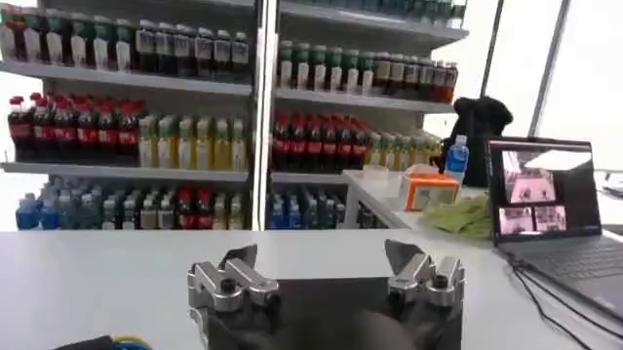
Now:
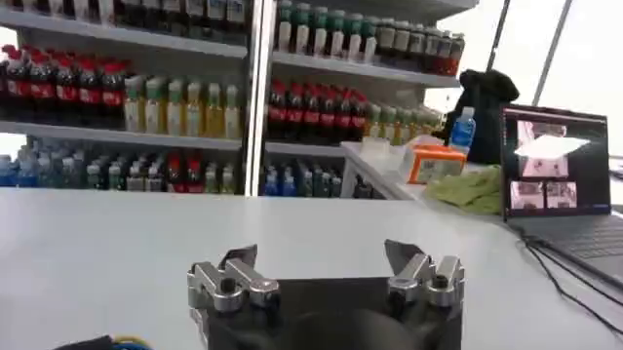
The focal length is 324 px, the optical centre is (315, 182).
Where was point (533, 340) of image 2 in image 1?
out of view
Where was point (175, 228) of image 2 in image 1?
[188, 264]
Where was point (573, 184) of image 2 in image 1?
[562, 209]
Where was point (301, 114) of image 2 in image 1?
[304, 144]
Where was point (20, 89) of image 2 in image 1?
[46, 133]
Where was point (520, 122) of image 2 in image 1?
[504, 152]
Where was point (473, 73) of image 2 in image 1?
[466, 101]
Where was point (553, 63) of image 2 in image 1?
[548, 83]
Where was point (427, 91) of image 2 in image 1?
[425, 116]
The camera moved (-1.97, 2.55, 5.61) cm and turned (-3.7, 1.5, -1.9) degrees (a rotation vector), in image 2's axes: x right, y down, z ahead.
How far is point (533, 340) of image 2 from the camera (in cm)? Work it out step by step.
In image 1: out of view, so can't triangulate
Estimated depth ≈ 34.7 cm
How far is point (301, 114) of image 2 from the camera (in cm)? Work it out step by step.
In image 1: (304, 144)
Lens distortion: small
With the camera's turn undone = (304, 144) rotated by (3.7, -1.5, 1.9) degrees = (297, 122)
Parallax in y = 122 − 114 = 8 px, too small to triangulate
Estimated depth ≈ 136.1 cm
